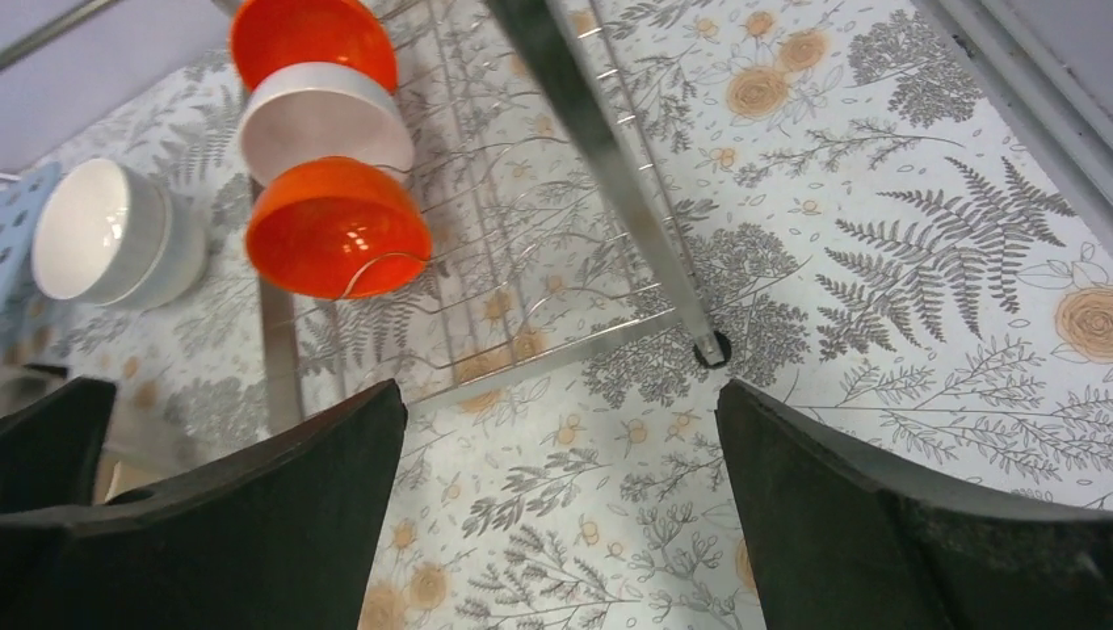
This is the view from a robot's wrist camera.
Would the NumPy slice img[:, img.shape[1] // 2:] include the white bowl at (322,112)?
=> No.
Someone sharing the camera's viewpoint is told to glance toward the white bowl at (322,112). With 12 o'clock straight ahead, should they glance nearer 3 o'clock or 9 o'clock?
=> 9 o'clock.
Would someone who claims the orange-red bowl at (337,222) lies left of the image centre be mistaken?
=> No.
